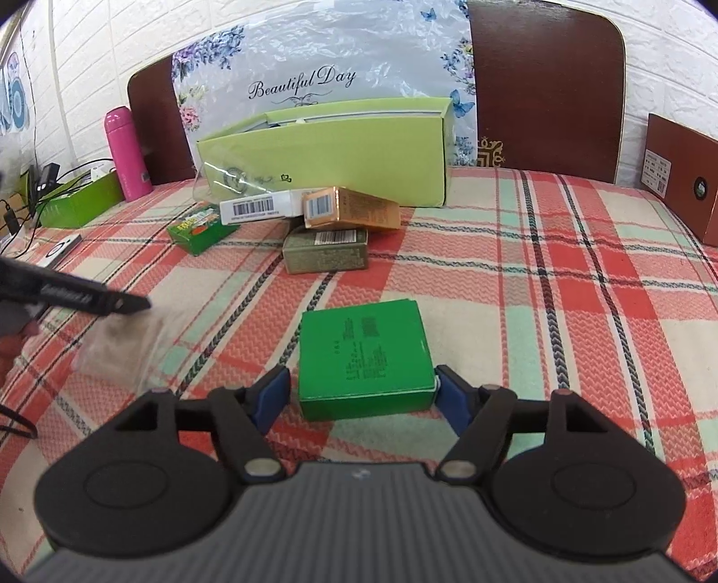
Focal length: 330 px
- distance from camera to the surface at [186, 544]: 0.03 m
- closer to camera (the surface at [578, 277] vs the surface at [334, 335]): the surface at [334, 335]
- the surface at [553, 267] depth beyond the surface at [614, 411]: 0.09 m
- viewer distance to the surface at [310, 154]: 0.30 m
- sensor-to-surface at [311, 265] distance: 0.24 m
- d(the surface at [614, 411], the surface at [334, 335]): 0.15 m
